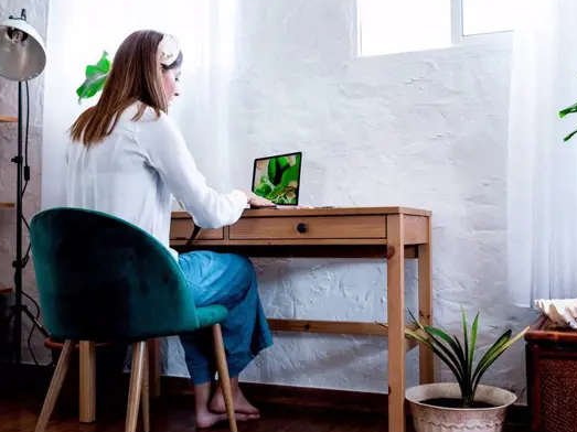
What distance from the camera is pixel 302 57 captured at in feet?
8.84

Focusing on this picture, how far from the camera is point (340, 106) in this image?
262 cm

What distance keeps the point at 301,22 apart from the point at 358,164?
2.07 ft

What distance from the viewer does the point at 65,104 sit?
2.93 metres

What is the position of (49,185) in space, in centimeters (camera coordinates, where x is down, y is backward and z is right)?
(-13, -290, -101)

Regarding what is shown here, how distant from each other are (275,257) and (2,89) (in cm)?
170

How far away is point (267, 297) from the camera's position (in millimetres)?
2731

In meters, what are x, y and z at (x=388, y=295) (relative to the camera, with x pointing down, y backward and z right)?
(0.24, -2.00, 0.30)

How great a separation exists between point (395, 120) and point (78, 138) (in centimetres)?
116

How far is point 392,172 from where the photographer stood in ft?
8.26

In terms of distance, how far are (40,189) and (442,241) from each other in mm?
1951

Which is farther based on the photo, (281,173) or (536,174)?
(281,173)

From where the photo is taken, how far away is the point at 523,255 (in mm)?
2132

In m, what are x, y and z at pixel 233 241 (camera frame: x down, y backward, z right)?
(0.09, -2.23, -0.18)

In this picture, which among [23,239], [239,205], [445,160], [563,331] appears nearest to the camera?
[563,331]

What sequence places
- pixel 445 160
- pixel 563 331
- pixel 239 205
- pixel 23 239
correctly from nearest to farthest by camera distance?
pixel 563 331 → pixel 239 205 → pixel 445 160 → pixel 23 239

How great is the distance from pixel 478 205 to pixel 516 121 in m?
0.34

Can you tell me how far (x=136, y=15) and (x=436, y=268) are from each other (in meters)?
1.64

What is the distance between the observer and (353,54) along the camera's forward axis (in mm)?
2609

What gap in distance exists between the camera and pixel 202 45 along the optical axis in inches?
109

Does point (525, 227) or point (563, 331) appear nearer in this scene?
point (563, 331)

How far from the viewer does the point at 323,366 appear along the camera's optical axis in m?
2.61
